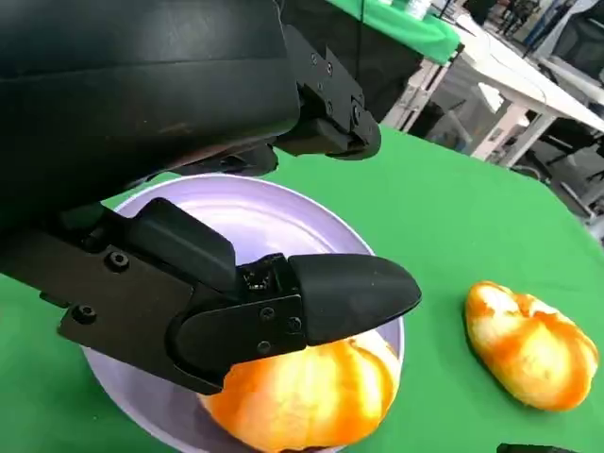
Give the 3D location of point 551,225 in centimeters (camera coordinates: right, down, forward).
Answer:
(34.9, -0.4, 52.6)

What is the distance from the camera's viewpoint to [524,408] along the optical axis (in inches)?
10.69

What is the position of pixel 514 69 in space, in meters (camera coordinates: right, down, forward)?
(0.695, -0.533, 1.231)

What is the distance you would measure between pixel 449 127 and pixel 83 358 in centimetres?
241.2

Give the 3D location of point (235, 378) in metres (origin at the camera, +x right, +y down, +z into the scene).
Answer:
(-0.032, 0.067, 0.163)

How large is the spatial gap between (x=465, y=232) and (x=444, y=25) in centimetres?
74.3

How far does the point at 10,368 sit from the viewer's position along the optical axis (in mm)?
170

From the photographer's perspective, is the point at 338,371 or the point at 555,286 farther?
the point at 555,286

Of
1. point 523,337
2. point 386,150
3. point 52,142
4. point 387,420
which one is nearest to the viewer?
point 52,142

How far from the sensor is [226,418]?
164 millimetres

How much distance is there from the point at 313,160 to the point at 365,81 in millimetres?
643

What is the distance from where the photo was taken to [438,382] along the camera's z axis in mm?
258

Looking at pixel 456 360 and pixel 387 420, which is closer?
pixel 387 420

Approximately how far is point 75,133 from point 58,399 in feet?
0.551

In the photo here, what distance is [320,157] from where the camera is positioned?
41.2cm

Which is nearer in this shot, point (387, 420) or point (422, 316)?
point (387, 420)

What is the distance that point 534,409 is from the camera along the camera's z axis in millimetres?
274

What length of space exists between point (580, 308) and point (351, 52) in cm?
74.1

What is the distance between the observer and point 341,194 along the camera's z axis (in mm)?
375

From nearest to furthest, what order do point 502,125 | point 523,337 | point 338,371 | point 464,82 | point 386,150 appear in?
point 338,371, point 523,337, point 386,150, point 502,125, point 464,82

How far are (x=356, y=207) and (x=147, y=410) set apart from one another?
0.259m

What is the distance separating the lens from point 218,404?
0.165m

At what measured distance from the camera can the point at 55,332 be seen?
18.8 centimetres
